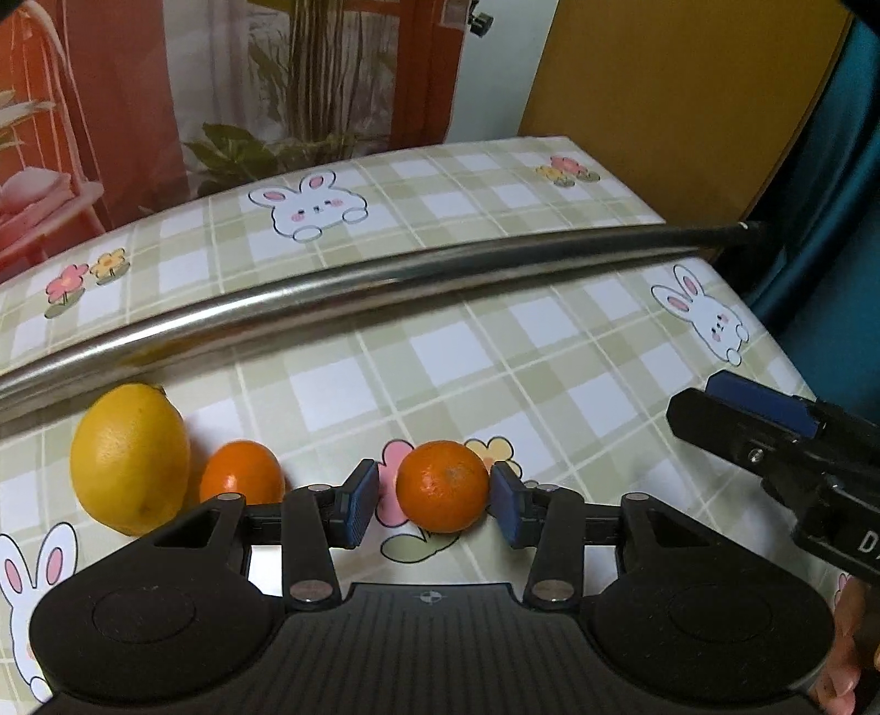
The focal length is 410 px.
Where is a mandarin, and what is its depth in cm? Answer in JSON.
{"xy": [441, 486], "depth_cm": 14.0}
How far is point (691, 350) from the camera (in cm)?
24.1
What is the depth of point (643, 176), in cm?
40.1
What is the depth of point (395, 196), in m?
0.286
